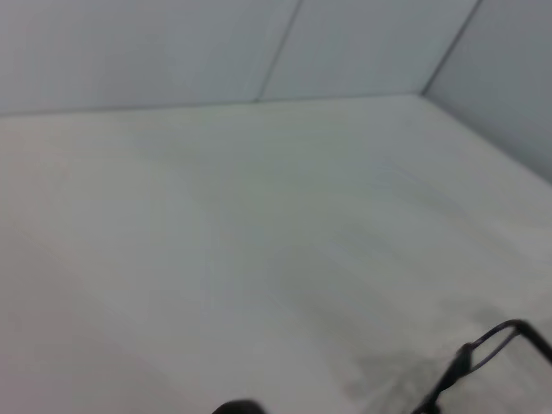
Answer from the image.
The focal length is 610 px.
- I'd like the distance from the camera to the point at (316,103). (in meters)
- 0.723 m, roughly.
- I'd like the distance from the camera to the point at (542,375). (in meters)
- 0.477 m, roughly.
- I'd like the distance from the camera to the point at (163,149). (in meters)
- 0.518 m, roughly.
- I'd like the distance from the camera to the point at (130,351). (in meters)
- 0.344 m, roughly.
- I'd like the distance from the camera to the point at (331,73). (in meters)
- 0.706 m, roughly.
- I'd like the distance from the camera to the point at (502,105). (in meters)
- 0.856 m, roughly.
